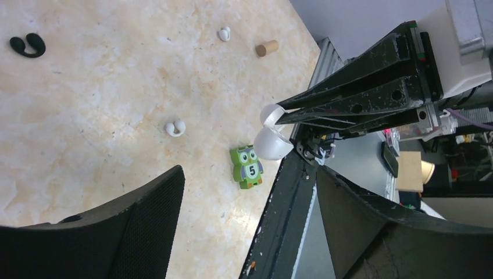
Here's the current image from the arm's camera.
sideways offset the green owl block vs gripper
left: 0.3 centimetres
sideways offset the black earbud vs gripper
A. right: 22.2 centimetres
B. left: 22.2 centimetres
B
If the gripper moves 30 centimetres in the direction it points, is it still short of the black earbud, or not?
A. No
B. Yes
A
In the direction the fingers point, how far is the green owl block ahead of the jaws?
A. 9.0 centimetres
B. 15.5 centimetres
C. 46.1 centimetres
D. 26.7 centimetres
B
